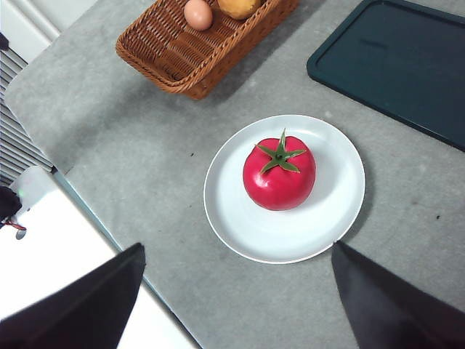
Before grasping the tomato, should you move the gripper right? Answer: yes
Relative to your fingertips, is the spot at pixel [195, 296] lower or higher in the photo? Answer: lower
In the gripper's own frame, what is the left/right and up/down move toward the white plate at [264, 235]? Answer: 2.9cm to the right, 12.7cm down
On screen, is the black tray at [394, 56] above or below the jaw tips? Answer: above
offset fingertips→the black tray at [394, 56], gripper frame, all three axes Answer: 19.7cm to the right, 6.0cm up, 33.5cm forward
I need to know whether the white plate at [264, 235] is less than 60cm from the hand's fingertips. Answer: yes
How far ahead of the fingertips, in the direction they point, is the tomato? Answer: around 20.6cm
